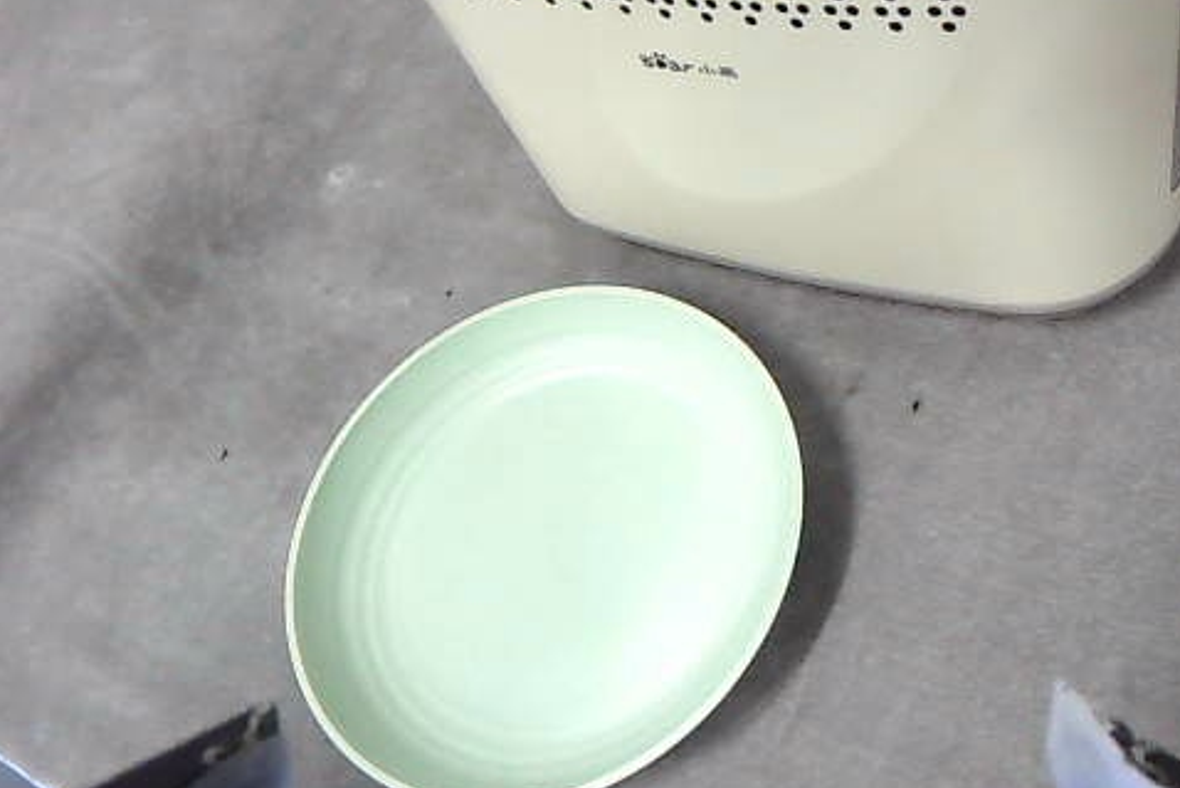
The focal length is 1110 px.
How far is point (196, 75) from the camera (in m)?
0.619
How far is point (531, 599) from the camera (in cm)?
40.6
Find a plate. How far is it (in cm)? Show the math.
Pixel: (544, 547)
Edge pixels: (341, 752), (746, 346)
Size in the image = sqrt((746 - 341)**2 + (752 - 346)**2) = 573 px
Real size ~ 20.0 cm
Depth = focal length * real size / size in the image = 1110 * 20.0 / 573 = 38.7 cm
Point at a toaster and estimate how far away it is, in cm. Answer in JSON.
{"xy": [860, 104], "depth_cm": 30.5}
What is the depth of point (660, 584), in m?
0.391
